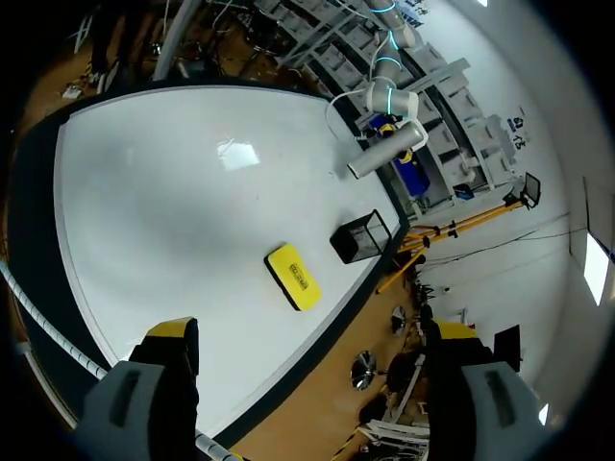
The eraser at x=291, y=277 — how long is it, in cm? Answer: 11.4 cm.
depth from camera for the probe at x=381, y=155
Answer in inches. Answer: It's 15.6 in away.
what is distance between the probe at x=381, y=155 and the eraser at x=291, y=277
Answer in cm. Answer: Looks like 31.1 cm.
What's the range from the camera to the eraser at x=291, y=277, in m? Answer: Close to 0.311 m.
